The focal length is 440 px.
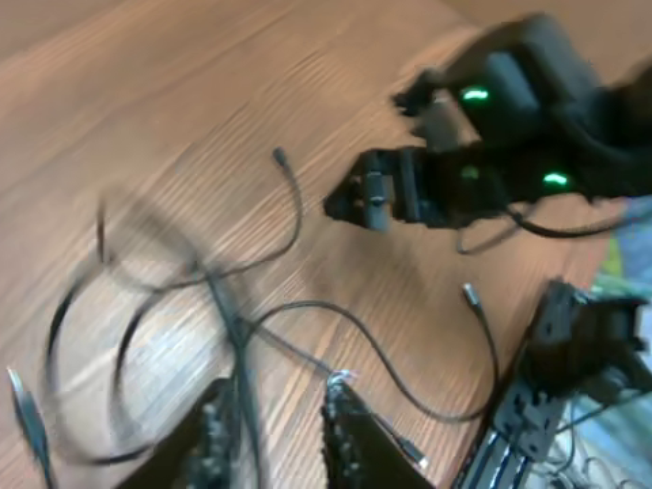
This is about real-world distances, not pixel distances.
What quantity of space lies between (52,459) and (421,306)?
1.404ft

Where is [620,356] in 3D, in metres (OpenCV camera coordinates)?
(0.261, 0.100, 0.417)

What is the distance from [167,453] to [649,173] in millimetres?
308

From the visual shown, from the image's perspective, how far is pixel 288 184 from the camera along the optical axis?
0.58 m

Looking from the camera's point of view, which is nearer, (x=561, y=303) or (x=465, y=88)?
(x=465, y=88)

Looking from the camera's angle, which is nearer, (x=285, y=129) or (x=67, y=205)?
(x=67, y=205)

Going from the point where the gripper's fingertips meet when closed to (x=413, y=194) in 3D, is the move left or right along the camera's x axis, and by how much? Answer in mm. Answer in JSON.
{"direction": "right", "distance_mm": 80}

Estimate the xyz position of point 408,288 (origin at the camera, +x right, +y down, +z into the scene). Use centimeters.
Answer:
(10.2, 5.6, 57.0)

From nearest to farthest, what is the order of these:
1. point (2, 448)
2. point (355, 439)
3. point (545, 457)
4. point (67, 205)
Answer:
point (355, 439) → point (2, 448) → point (67, 205) → point (545, 457)

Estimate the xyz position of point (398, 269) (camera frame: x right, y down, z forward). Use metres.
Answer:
(0.091, 0.032, 0.577)

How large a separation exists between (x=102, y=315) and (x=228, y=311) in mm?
131

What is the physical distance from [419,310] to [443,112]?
0.26 meters

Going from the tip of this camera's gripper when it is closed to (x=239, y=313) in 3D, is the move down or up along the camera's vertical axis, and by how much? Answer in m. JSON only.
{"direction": "down", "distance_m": 0.042}

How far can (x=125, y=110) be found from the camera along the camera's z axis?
548 mm

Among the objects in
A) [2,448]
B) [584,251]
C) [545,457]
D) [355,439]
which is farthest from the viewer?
[584,251]

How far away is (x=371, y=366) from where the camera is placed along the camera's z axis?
20.08 inches

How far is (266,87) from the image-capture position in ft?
2.10

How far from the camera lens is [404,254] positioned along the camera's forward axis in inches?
23.24

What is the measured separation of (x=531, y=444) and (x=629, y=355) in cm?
16.1

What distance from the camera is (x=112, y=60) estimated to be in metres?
0.57

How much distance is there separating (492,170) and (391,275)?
0.830ft

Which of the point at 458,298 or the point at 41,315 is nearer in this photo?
the point at 41,315

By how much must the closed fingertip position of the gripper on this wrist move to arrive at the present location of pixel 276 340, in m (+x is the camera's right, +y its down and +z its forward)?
(-0.046, 0.072, 0.391)

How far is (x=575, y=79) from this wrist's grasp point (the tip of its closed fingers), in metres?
0.28

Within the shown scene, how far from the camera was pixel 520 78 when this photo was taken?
0.927 feet

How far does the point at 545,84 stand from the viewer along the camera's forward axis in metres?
0.28

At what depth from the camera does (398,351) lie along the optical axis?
0.53m
